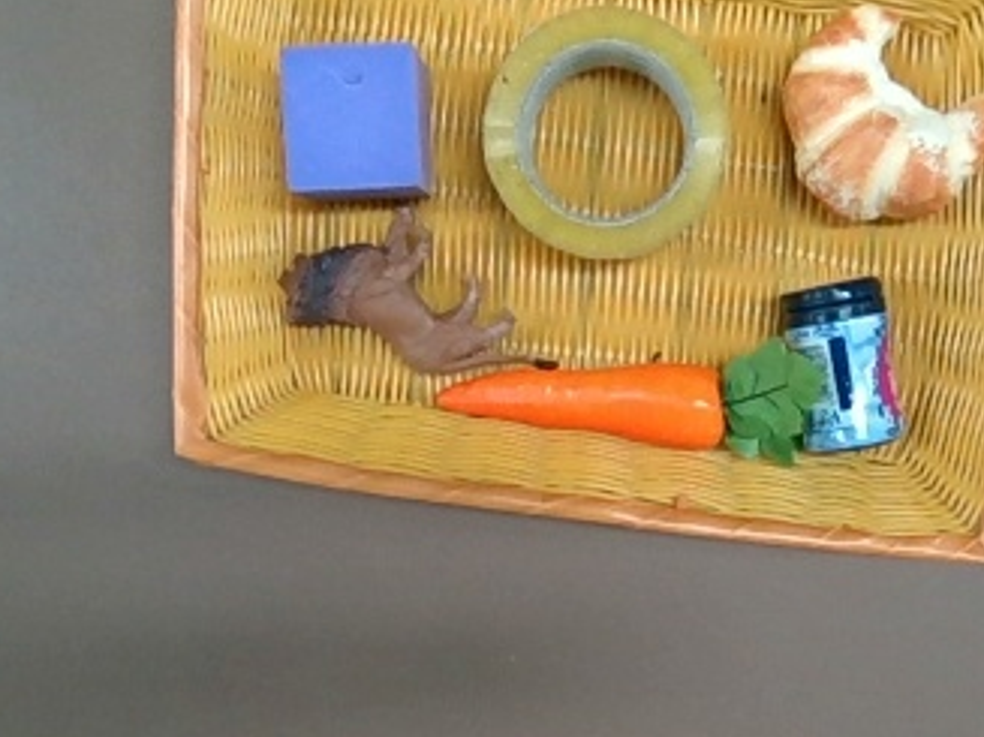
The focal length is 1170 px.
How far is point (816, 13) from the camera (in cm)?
56.1
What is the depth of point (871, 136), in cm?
52.8
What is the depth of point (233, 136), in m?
0.537
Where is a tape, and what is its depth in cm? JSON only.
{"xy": [588, 40], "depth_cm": 52.6}
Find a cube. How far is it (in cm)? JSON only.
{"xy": [353, 94], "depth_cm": 51.4}
